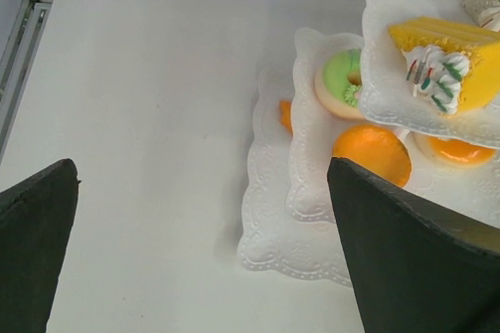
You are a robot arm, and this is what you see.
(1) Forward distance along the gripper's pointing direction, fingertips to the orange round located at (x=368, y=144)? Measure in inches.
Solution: It's 4.8 in.
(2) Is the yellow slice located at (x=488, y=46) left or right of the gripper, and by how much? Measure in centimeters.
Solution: Looks like 14.9 cm to the right.
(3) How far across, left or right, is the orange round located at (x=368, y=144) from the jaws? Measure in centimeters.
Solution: Around 13.3 cm to the right.
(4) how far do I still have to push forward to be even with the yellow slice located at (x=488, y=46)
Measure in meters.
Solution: 0.088 m along the approach axis.
